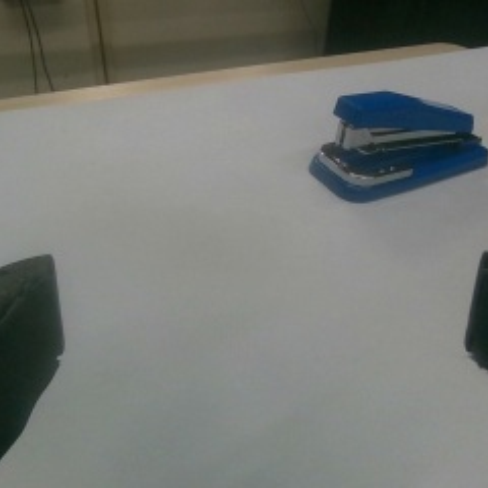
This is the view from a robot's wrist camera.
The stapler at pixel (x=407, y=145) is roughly 2.6 in across.
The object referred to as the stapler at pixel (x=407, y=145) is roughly 4.6 in long.
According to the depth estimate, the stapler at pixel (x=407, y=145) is 11.7 in from the camera.
